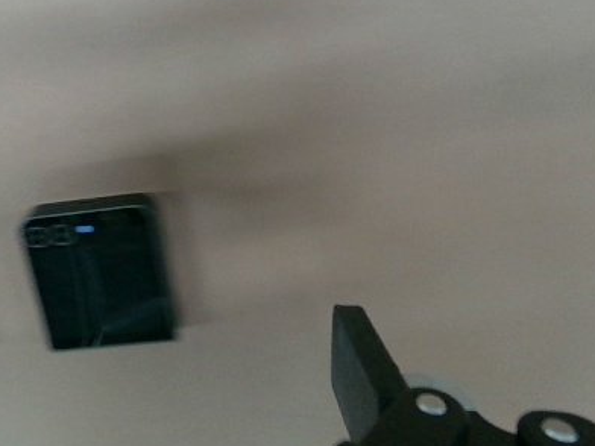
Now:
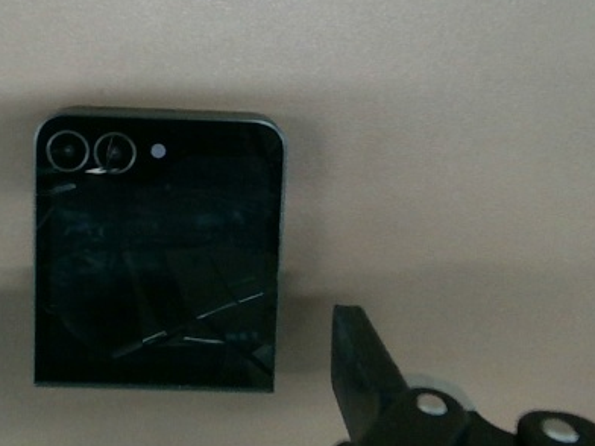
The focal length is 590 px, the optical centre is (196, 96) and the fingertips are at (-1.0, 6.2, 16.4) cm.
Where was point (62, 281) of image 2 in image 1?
[53, 298]
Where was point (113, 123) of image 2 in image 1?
[55, 220]
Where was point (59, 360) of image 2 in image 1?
[63, 338]
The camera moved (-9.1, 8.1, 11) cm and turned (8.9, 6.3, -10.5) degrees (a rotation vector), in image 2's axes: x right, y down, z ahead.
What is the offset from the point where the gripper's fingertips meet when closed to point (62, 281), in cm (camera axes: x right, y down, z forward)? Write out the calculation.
Same point in image 1: (53, 298)
Lens distortion: small
Without the rotation = (53, 298) rotated by (-8.9, -6.3, 10.5) degrees = (-78, 377)
Shift in x = -78 - 62 = -140 px
Pixels from centre = -78 - 196 = -274 px
Depth = (focal length * move right - pixels from centre * move ahead) / shift = (590 * (-9.1) - (-274) * 11) / (-140) = (-5369 - (-3014)) / (-140) = -2355 / (-140) = 16.8 cm
Right of the camera = (x - centre x) * depth / focal length = (62 - 196) * 16.8 / 590 = -3.8 cm
Down from the camera = (y - centre y) * depth / focal length = (281 - 96) * 16.8 / 590 = 5.3 cm
From the fingertips = (right, down, depth) - fingertips = (-3.8, 5.3, 16.8) - (-1.0, 6.2, 16.4) = (-2.8, -0.9, 0.4) cm
Would closing now pinch that exact spot? maybe
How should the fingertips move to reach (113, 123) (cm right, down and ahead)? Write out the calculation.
Same point in image 1: (55, 220)
Lens distortion: small
Without the rotation = (55, 220) rotated by (-8.9, -6.3, 10.5) degrees = (-54, 289)
Shift in x = -54 - 113 = -167 px
Pixels from centre = -54 - 196 = -250 px
Depth = (focal length * move right - pixels from centre * move ahead) / shift = (590 * (-9.1) - (-250) * 11) / (-167) = (-5369 - (-2750)) / (-167) = -2619 / (-167) = 15.7 cm
Right of the camera = (x - centre x) * depth / focal length = (113 - 196) * 15.7 / 590 = -2.2 cm
Down from the camera = (y - centre y) * depth / focal length = (123 - 96) * 15.7 / 590 = 0.7 cm
From the fingertips = (right, down, depth) - fingertips = (-2.2, 0.7, 15.7) - (-1.0, 6.2, 16.4) = (-1.2, -5.5, -0.7) cm
Would closing now pinch that exact spot? no
